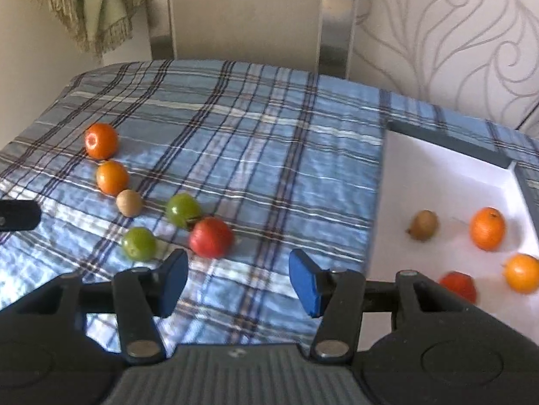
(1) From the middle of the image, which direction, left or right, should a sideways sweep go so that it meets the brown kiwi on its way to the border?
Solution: right
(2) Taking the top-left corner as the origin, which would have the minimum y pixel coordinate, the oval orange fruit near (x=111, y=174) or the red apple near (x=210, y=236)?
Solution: the oval orange fruit
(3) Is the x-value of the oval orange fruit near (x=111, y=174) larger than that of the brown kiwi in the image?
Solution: no
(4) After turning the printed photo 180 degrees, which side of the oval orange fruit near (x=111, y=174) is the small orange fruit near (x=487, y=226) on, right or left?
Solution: left
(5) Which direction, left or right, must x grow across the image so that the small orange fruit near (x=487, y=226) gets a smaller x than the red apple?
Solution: left
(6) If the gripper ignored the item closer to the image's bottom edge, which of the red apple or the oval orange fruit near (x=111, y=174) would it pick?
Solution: the oval orange fruit
